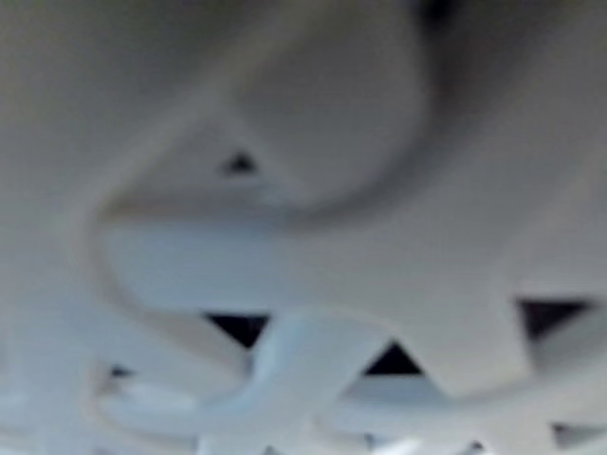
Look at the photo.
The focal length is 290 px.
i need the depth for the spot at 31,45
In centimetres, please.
4.2 cm from the camera.
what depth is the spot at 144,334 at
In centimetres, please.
It's 4.7 cm away.
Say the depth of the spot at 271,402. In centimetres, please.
5.6 cm from the camera.
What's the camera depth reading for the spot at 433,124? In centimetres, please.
4.0 cm or so.
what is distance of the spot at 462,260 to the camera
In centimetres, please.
Estimated at 3.6 cm.
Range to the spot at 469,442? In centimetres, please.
Estimated at 5.8 cm.
